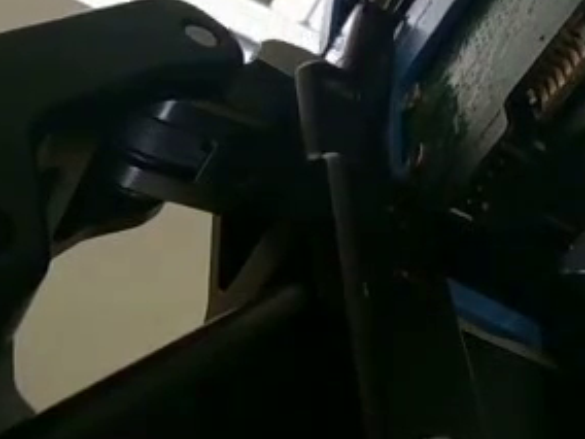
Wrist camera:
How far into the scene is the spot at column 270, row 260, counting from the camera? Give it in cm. 10.0 centimetres
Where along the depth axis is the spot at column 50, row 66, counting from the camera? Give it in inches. 3.7 inches
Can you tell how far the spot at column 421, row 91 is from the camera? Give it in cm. 12.3 centimetres
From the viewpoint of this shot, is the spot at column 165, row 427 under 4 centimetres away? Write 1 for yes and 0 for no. 0
